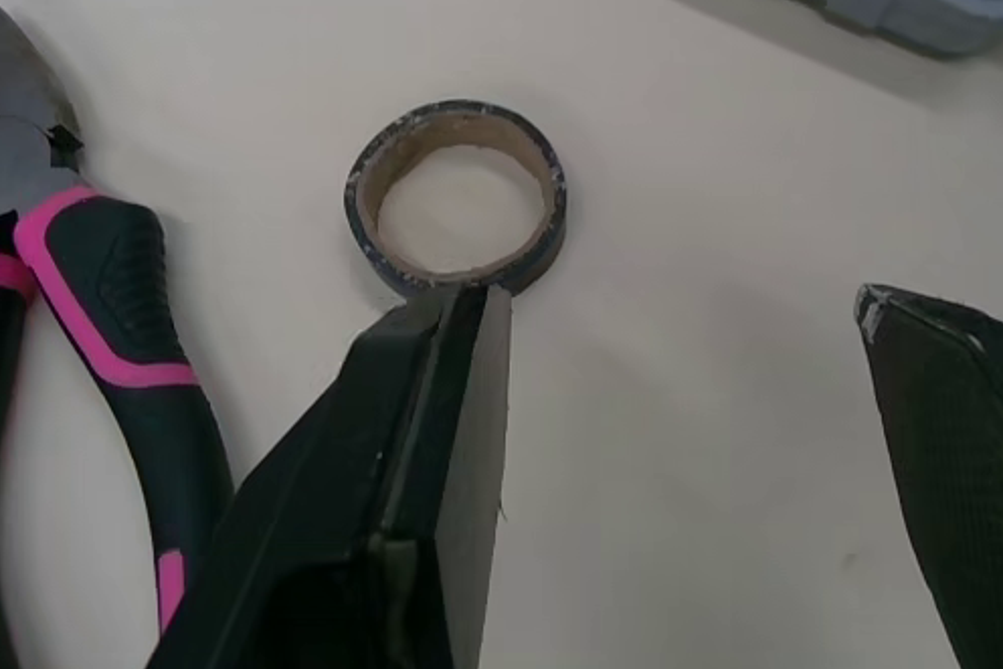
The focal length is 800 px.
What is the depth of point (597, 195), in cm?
17.0
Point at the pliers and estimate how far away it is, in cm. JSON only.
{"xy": [31, 227], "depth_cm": 13.8}
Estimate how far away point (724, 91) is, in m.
0.180
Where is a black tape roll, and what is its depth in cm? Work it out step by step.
Pixel: (427, 130)
Edge pixels: (344, 201), (564, 193)
Apparent size = sqrt((564 - 344)**2 + (201 - 193)**2) = 220 px
Actual size ~ 4.1 cm
Distance = focal length * actual size / apparent size = 800 * 4.1 / 220 = 14.9 cm
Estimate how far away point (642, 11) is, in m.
0.187
